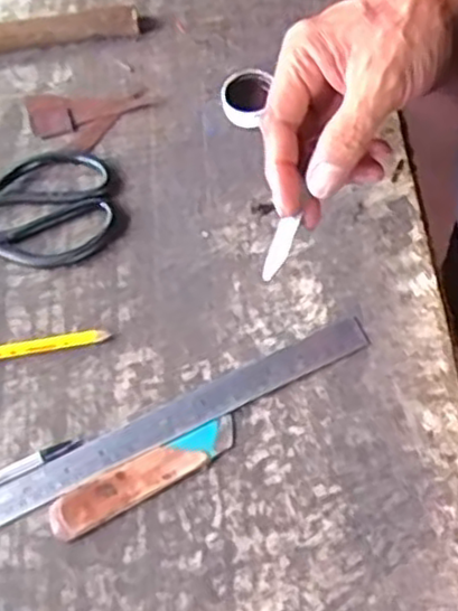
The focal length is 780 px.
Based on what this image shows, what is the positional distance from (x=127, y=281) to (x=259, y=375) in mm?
130

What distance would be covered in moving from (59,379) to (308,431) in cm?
18.4

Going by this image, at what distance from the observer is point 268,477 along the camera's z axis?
1.770ft

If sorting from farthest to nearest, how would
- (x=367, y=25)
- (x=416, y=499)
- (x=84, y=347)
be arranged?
(x=84, y=347), (x=416, y=499), (x=367, y=25)

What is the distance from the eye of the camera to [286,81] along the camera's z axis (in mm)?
368

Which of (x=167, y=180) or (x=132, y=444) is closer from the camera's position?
(x=132, y=444)

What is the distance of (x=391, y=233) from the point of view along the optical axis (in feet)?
1.986

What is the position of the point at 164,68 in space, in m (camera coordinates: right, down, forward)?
(-0.059, -0.214, 0.696)

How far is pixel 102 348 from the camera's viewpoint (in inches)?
23.33

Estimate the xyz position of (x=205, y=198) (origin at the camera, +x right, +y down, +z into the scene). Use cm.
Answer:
(-1.9, -8.8, 63.6)

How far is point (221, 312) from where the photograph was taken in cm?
59.6

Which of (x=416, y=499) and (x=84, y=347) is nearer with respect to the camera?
(x=416, y=499)

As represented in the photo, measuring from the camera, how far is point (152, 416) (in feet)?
1.842

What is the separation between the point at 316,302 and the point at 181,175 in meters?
0.162

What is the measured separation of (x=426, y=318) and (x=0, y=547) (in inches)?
12.97

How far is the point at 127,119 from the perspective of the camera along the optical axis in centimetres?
67.8

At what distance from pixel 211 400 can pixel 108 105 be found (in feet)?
0.937

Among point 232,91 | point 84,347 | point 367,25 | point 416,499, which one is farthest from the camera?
point 232,91

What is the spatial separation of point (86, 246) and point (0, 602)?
254 mm

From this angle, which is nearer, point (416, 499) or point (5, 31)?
point (416, 499)

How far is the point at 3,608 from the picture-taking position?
52.9 cm

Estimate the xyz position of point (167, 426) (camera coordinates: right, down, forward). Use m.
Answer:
(-0.042, 0.083, 0.558)

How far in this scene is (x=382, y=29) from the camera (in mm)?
349
